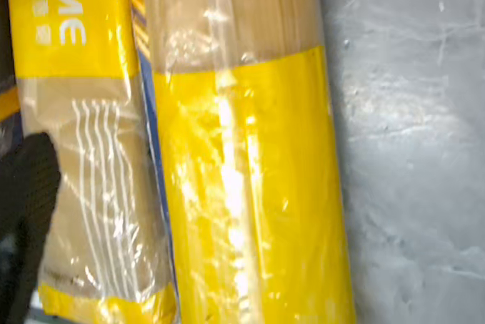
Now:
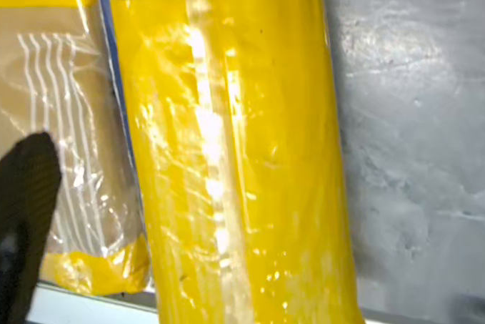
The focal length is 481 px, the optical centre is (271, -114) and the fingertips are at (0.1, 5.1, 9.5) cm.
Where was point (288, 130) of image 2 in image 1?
[298, 187]
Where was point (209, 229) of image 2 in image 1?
[231, 274]
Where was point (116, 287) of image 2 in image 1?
out of view
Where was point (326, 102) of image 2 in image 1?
[330, 164]
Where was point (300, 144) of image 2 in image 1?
[307, 199]
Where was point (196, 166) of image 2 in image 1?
[221, 218]
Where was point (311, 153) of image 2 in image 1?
[316, 208]
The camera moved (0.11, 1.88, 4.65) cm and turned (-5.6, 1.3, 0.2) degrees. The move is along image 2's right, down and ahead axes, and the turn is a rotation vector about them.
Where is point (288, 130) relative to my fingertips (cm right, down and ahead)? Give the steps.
In image 1: (298, 187)
Lens distortion: small
With the camera's turn undone = (298, 187) rotated by (5.6, -1.3, -0.2) degrees = (287, 125)
Shift in y = 125 - 130 = -5 px, too small to triangulate
Estimated depth: about 17.7 cm
Right of the camera: about 0.6 cm
Down from the camera: about 8.4 cm
From the fingertips = (right, down, depth) - fingertips = (0.6, 8.4, 17.7) - (0.1, 5.1, 9.5) = (0.5, 3.3, 8.2) cm
Between the fingers? no
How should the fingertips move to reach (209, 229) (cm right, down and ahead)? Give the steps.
In image 1: (231, 274)
Lens distortion: small, but non-square pixels can throw off triangulation
Estimated depth: about 17.4 cm
Right of the camera: about -2.3 cm
Down from the camera: about 11.6 cm
From the fingertips = (right, down, depth) - fingertips = (-2.3, 11.6, 17.4) - (0.1, 5.1, 9.5) = (-2.4, 6.5, 7.9) cm
Between the fingers? no
